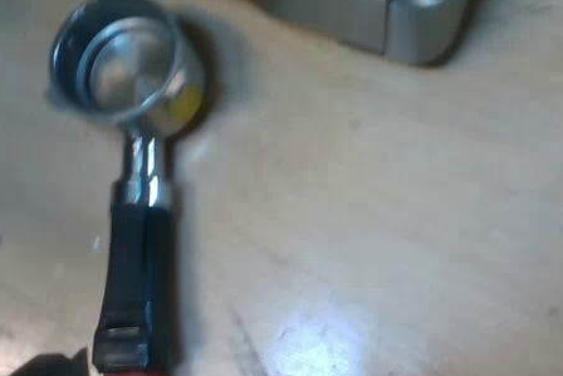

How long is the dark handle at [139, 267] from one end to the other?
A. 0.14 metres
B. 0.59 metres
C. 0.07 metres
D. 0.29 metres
C.
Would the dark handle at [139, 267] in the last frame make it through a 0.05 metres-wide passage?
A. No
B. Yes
B.
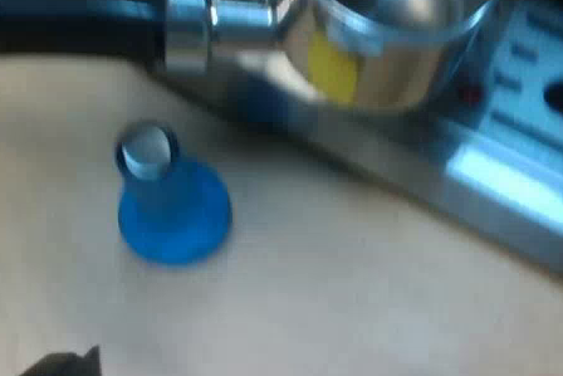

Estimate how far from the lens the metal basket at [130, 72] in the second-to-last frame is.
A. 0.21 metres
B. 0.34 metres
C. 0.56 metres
B.
